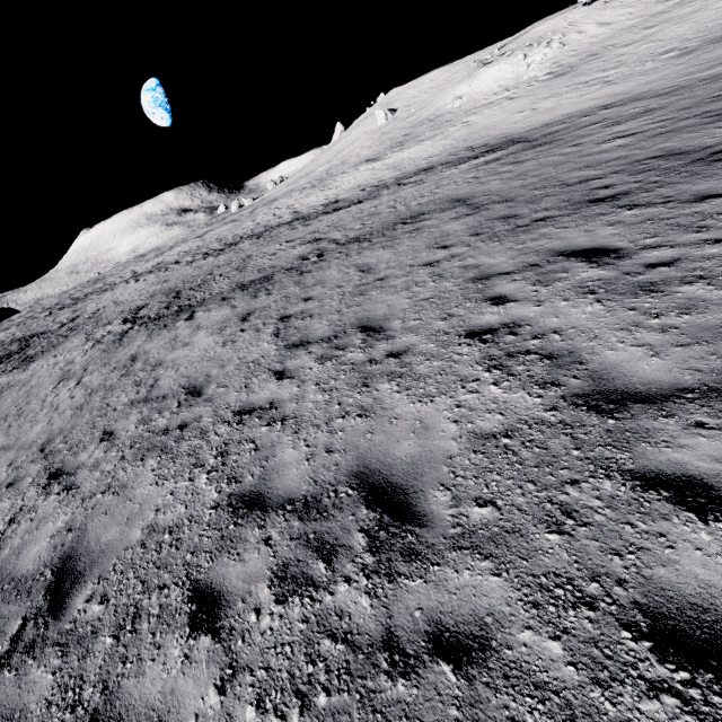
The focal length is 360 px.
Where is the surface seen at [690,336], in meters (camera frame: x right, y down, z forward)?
(3.60, -0.26, 3.94)

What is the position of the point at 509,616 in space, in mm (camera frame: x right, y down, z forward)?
(990, 1705, 2408)

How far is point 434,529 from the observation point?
10.3ft

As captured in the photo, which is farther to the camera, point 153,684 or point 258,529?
point 258,529

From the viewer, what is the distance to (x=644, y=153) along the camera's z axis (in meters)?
10.2

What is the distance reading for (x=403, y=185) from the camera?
23328 millimetres

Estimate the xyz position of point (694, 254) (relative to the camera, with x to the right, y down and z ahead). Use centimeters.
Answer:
(481, -154, 521)

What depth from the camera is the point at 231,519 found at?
4.21 m

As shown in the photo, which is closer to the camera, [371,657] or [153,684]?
[371,657]

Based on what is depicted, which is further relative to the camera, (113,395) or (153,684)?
(113,395)

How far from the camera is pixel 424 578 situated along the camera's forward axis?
283 centimetres

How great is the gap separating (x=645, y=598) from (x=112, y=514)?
613cm

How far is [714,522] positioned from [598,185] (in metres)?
9.73

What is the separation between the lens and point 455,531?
3057mm

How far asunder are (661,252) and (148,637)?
8152mm

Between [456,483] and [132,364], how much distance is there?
11.5 m

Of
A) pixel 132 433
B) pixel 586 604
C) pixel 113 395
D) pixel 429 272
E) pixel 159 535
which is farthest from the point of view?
pixel 113 395

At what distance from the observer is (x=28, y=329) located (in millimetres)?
36719

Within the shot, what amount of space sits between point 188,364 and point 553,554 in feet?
29.9

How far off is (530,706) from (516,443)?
203 cm

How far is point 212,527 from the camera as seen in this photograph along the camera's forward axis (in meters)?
4.22

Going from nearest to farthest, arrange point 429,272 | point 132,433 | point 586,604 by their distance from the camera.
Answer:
point 586,604
point 132,433
point 429,272

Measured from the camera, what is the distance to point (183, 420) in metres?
6.86
